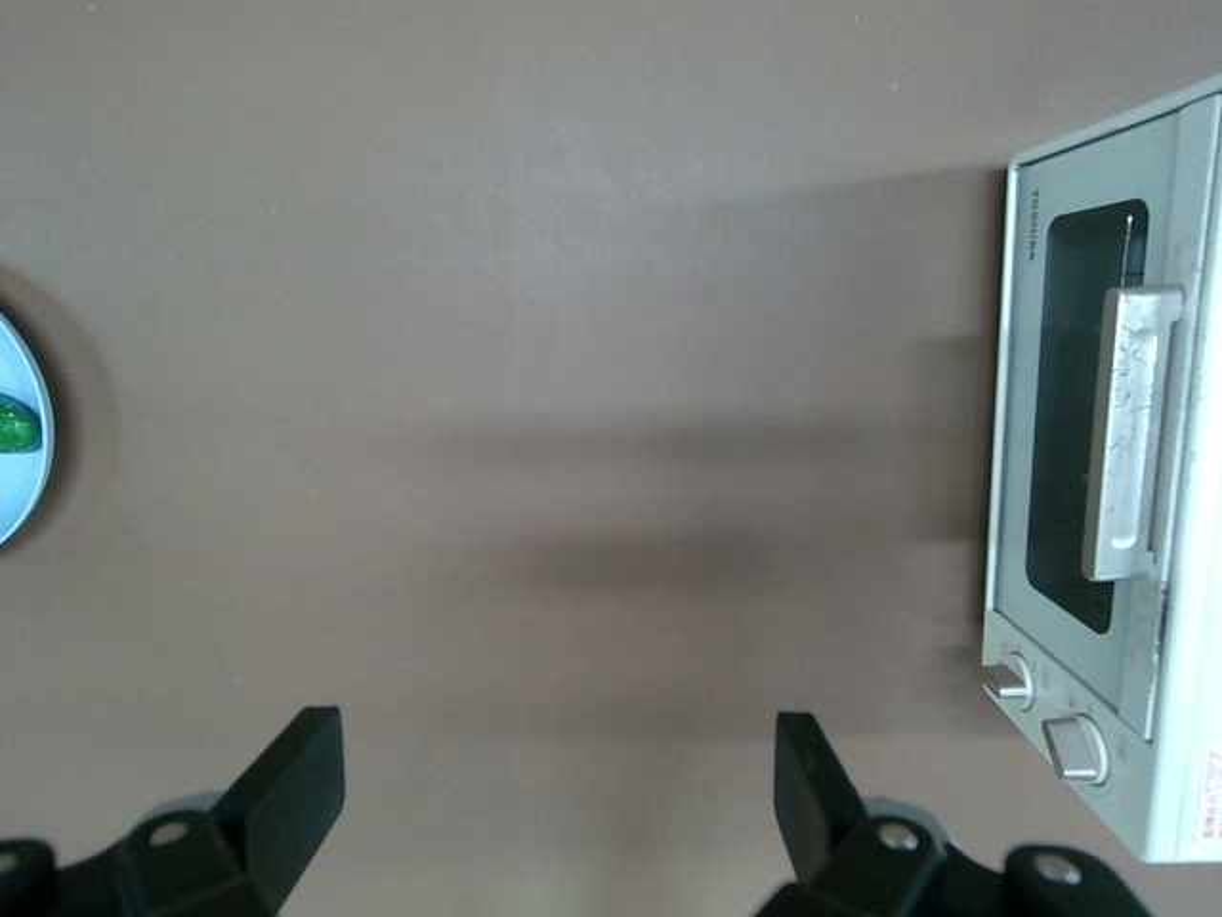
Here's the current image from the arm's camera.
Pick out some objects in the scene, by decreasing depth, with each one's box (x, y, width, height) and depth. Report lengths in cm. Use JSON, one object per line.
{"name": "light blue plate", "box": [0, 315, 55, 228], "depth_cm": 51.5}
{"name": "green vegetable", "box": [0, 394, 42, 59], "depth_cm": 49.7}
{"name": "white toaster oven", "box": [983, 78, 239, 784], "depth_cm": 38.7}

